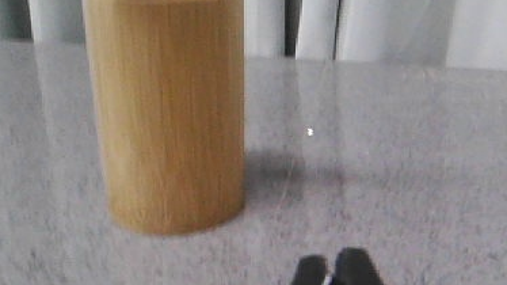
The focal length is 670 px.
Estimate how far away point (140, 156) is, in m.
0.352
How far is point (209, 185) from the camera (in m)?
0.365
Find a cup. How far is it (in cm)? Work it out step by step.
Pixel: (163, 40)
Edge pixels: (95, 107), (243, 94)
Span in pixels = √((243 - 95)² + (107 - 94)²) = 149 px
Actual span ≈ 7.7 cm
Distance = focal length × actual span / span in pixels = 670 × 7.7 / 149 = 34.6 cm
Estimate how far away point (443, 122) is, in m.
0.552
